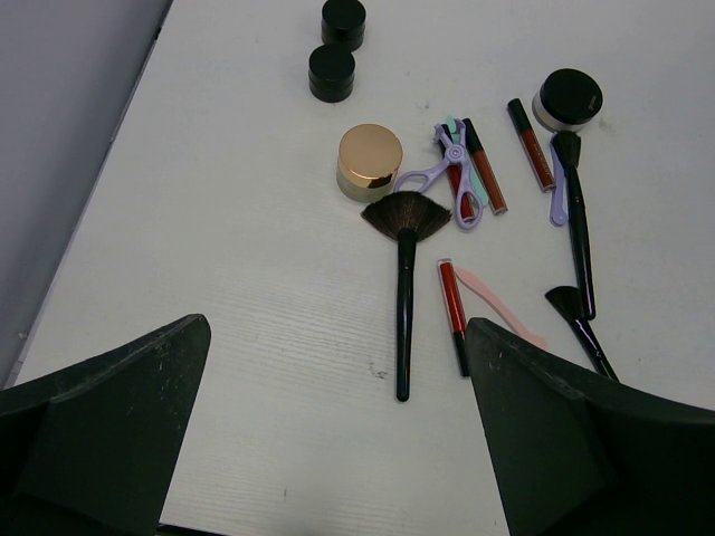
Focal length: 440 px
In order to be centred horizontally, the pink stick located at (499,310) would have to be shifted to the left.
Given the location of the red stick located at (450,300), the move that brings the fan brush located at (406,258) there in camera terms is 38 mm to the right, 37 mm down and 6 mm back.
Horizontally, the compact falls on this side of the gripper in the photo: right
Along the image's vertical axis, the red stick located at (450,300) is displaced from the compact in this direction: down.
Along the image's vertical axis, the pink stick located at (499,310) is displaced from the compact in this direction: down.
